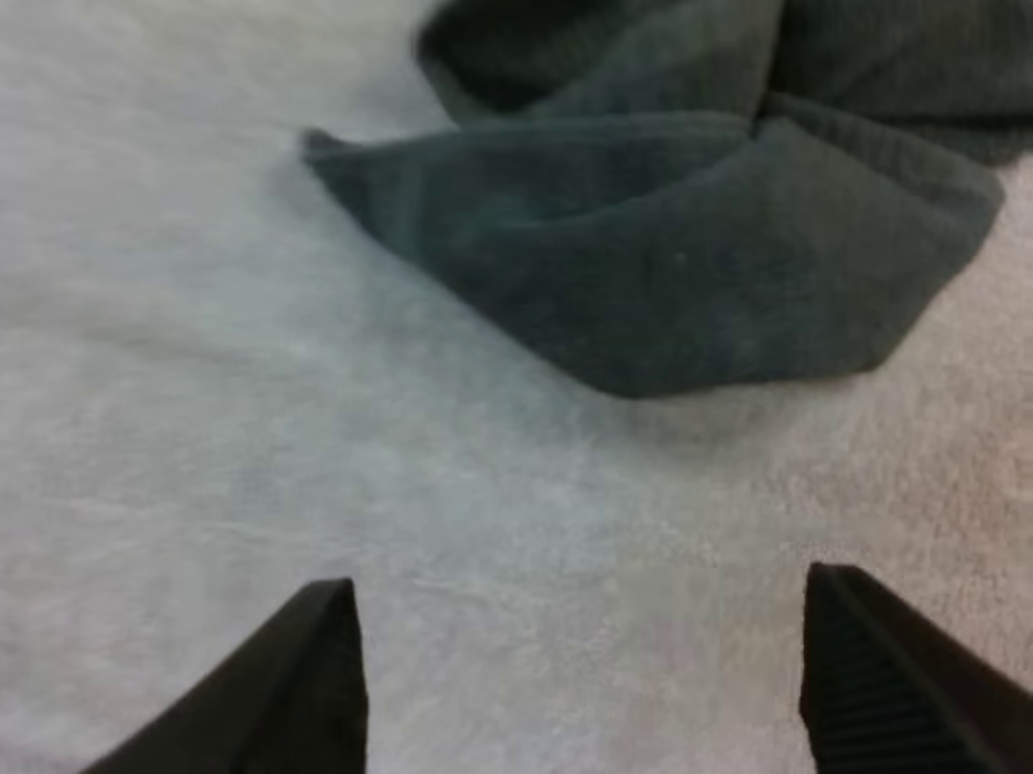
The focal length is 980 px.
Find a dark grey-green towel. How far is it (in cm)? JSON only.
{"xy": [686, 194], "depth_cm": 31.0}
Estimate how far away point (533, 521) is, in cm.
34.9
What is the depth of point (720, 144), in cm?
31.7
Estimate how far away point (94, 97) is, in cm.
41.1
